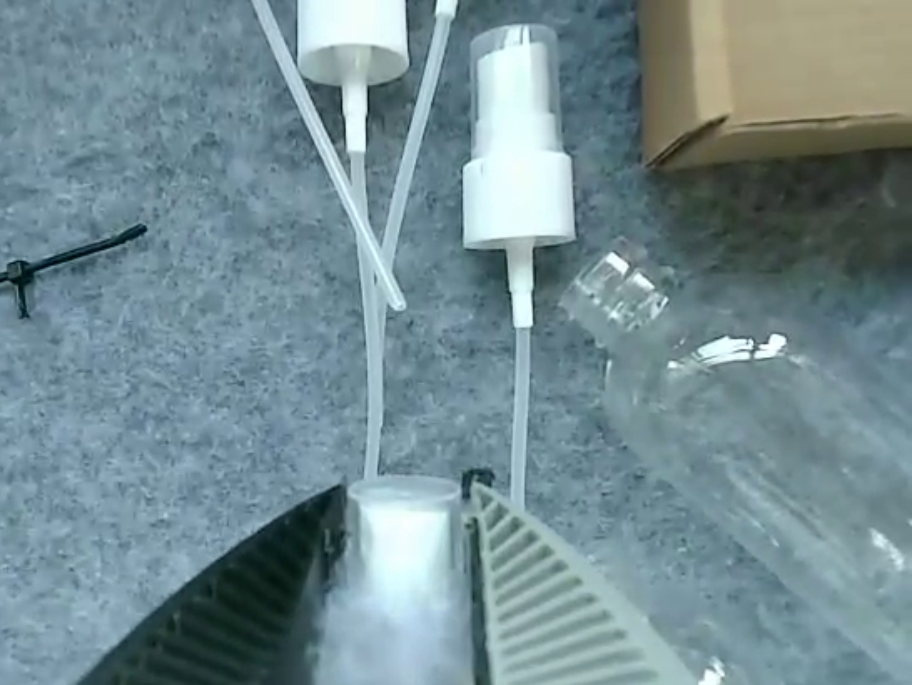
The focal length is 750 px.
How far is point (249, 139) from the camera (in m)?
0.17
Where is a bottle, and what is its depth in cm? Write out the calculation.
Pixel: (765, 420)
Endpoints: (711, 516), (852, 353)
Apparent span = sqrt((852 - 711)^2 + (516 - 353)^2) = 216 px
Physical span: about 4.6 cm
Distance from the camera = focal length * physical span / apparent span = 750 * 4.6 / 216 = 16.0 cm
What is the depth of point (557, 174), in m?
0.15
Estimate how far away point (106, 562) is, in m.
0.20
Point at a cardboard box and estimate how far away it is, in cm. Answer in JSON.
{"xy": [732, 86], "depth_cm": 12.0}
